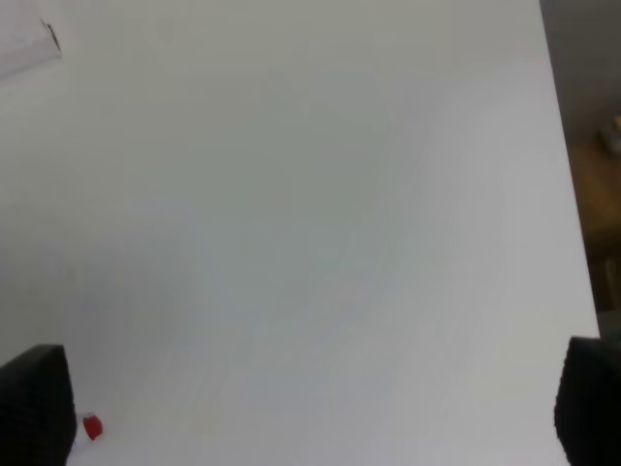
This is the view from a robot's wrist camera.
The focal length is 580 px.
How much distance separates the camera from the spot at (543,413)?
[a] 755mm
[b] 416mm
b
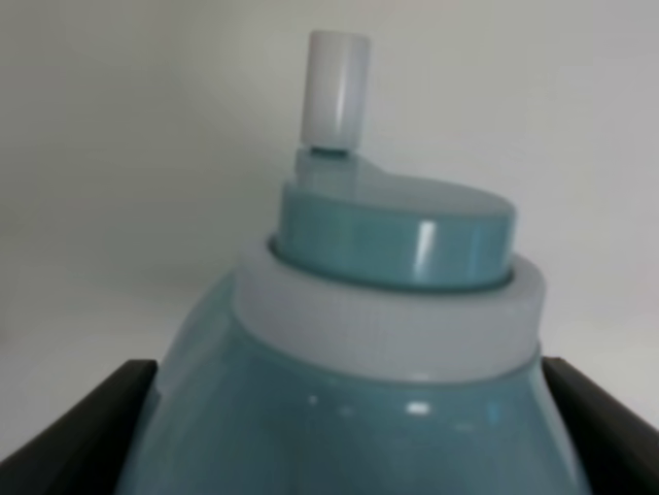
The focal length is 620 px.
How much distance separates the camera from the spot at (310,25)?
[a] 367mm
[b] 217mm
b
